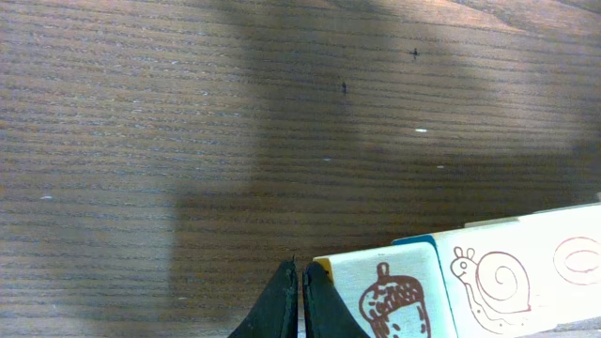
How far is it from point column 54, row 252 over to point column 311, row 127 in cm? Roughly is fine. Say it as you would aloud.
ten centimetres
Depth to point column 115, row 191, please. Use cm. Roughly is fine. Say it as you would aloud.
eleven centimetres
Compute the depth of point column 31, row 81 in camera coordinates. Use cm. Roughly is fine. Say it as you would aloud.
eleven centimetres
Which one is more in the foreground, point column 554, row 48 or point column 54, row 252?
point column 54, row 252
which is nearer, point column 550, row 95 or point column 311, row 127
point column 311, row 127
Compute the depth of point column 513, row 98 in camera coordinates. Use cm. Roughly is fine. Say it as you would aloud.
fourteen centimetres
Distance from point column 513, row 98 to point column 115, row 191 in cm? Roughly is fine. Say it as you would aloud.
eighteen centimetres
